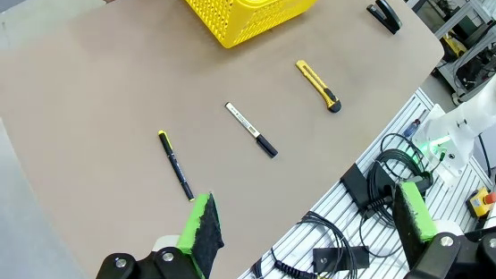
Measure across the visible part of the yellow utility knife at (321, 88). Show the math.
Real size ≈ 14.5 cm
Endpoints: (300, 60), (338, 111)
Size in pixels = √((338 - 300)² + (111 - 60)²) = 64 px
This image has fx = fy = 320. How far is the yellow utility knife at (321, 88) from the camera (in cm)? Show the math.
Depth = focal length × real size / size in pixels = 320 × 14.5 / 64 = 72.5 cm
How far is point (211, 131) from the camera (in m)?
0.586
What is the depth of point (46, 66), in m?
0.502
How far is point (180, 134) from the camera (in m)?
0.559
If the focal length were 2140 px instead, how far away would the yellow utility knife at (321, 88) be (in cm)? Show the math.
Depth = focal length × real size / size in pixels = 2140 × 14.5 / 64 = 484.8 cm
